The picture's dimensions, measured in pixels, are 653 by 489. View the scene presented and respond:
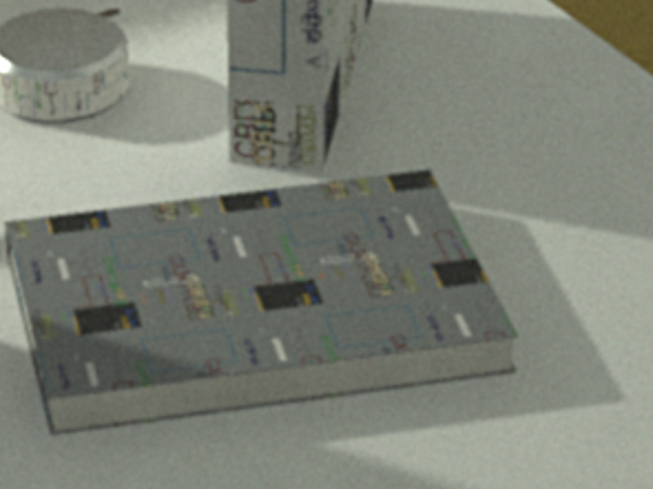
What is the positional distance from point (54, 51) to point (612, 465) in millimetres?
446

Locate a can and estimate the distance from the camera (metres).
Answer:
(56,65), 1.446 metres

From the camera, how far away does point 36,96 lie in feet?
4.744

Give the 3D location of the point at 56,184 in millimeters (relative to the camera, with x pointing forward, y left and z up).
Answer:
(1404, 151, 33)

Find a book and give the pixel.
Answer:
(253,302)

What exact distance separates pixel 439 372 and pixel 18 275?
222mm

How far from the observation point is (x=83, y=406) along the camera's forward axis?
1.211 m

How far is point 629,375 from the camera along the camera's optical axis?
49.65 inches

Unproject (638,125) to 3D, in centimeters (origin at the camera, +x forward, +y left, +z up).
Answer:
(146.2, -18.0, 6.9)

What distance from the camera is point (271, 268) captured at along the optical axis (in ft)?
4.251

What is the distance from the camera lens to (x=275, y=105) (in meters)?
1.399

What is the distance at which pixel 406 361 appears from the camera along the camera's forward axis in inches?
48.94

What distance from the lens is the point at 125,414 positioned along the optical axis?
1220 mm

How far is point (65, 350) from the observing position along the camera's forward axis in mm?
1234
